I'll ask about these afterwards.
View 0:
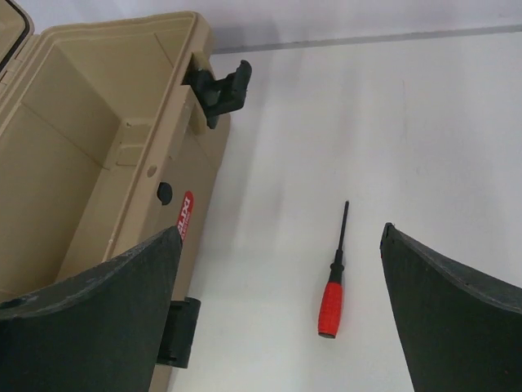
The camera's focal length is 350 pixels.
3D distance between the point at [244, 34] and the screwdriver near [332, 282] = 18.3 in
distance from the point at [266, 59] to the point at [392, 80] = 8.6 in
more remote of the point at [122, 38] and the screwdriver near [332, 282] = The point at [122, 38]
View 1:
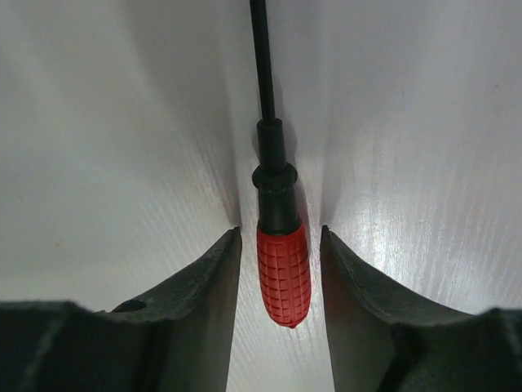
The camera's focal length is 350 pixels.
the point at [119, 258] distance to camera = 6.8 in
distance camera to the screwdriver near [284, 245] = 5.3 in
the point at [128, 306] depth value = 3.0 in
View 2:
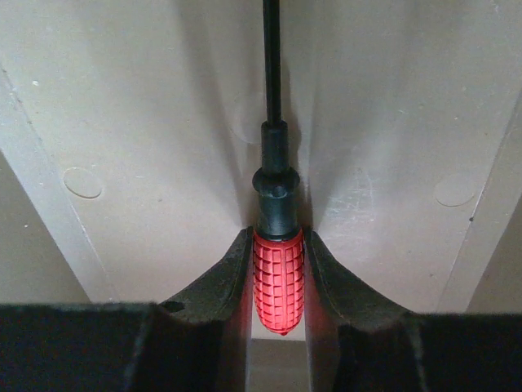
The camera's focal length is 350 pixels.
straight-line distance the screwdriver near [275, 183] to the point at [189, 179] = 1.5 in
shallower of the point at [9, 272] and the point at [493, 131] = The point at [493, 131]
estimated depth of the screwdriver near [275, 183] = 4.7 in
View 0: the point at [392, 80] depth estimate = 20.5 in
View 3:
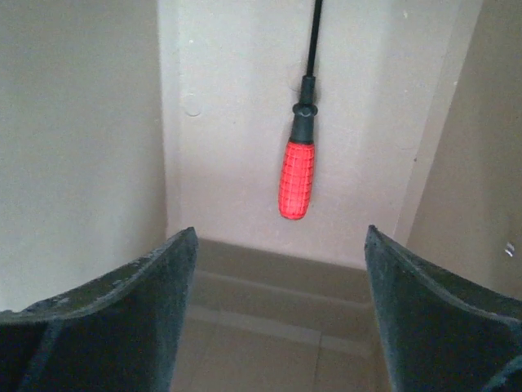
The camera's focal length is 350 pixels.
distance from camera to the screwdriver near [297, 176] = 9.4 in
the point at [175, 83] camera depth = 9.7 in
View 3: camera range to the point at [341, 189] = 10.1 in
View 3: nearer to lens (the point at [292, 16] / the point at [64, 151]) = The point at [64, 151]
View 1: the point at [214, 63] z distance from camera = 4.4 in
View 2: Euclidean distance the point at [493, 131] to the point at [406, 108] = 1.2 in
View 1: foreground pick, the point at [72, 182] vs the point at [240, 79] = The point at [240, 79]
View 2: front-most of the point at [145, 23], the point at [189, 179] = The point at [145, 23]
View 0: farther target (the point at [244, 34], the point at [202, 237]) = The point at [244, 34]
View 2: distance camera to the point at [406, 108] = 4.4 in
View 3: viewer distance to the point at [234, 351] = 12.3 in
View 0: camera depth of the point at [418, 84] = 19.9 in
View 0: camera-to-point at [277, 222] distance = 17.9 in
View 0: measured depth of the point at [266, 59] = 24.0 in
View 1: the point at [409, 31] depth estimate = 4.0 in
